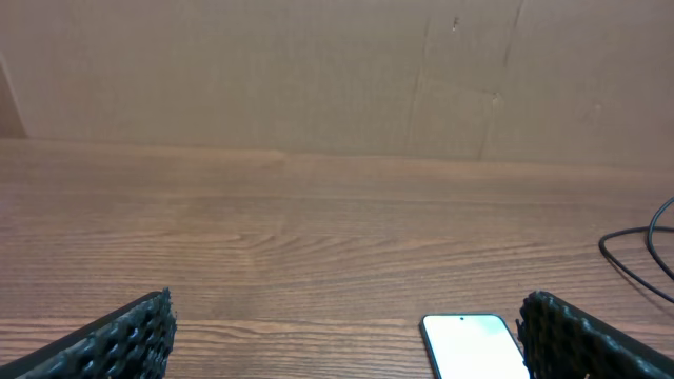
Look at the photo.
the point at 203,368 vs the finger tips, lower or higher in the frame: lower
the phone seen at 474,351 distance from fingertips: 0.232 metres
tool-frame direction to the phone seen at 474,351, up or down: down
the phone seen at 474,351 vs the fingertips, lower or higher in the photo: lower
